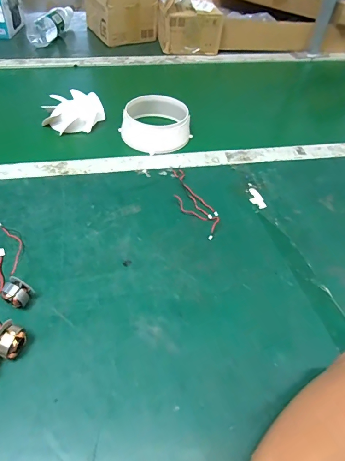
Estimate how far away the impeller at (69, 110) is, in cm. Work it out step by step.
Edges: (44, 119), (105, 119)
Real size ≈ 11.6 cm
Size in the image = 105 − 44 = 61 px
Focal length ≈ 330 px
Depth = focal length × real size / size in the image = 330 × 11.6 / 61 = 62.8 cm
